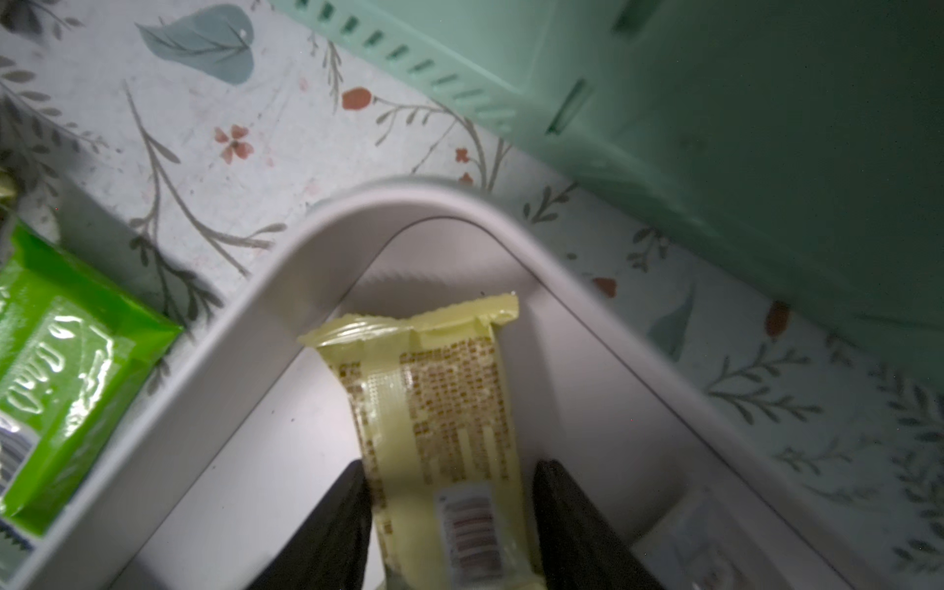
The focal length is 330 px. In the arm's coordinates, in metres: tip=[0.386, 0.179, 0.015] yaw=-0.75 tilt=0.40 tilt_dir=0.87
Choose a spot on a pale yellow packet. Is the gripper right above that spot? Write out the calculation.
Pale yellow packet: at (444, 408)
Going straight down, the gripper lands at: (459, 477)
Offset right in the picture ≈ -0.004 m
Offset up in the picture ≈ 0.025 m
Picture right, in the arm's axes = (cos(yaw), sin(yaw)) = (cos(-0.75), sin(-0.75)) = (0.732, -0.682)
Picture up, in the arm's axes = (-sin(yaw), cos(yaw)) = (0.682, 0.732)
Move = offset right * picture right + offset up * picture up = -0.004 * (0.732, -0.682) + 0.025 * (0.682, 0.732) = (0.014, 0.021) m
Goal = tip + move = (0.386, 0.179) + (0.014, 0.021) = (0.400, 0.200) m
Length of the move = sqrt(0.014^2 + 0.021^2) = 0.025 m
Lined up (within 0.02 m)? 0.025 >= 0.02, so no
